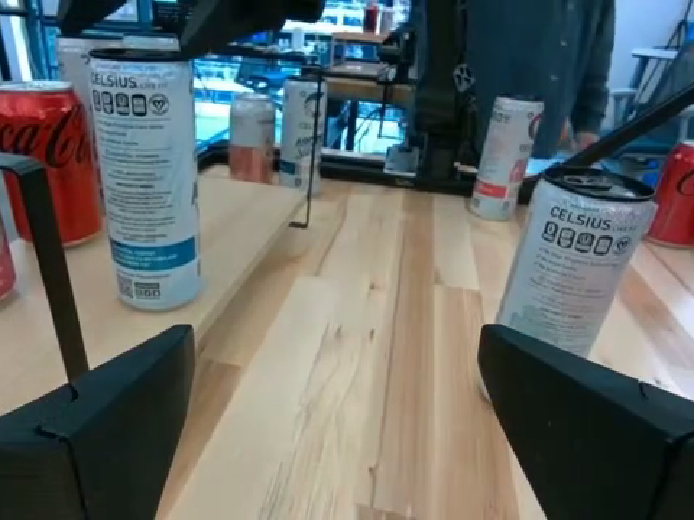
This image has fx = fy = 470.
To get to the black-topped can at (590, 207), does the white can at (140, 78) need to travel up or down in the frame? Down
In this image, should the gripper shift left or right to widen the gap between itself and the white can at (140, 78)? Right
If the robot picked up the black-topped can at (590, 207), which horizontal direction would it need to carry it to reach the white can at (140, 78)? Left
